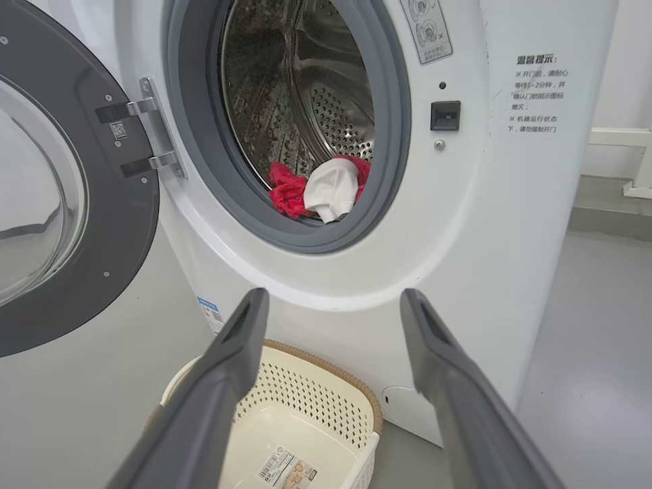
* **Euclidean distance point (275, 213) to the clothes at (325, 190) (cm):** 8.5
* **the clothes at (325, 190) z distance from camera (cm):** 46.7
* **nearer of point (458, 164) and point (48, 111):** point (458, 164)
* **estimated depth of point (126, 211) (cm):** 46.6
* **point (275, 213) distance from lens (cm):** 49.6
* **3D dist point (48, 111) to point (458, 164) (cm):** 45.0
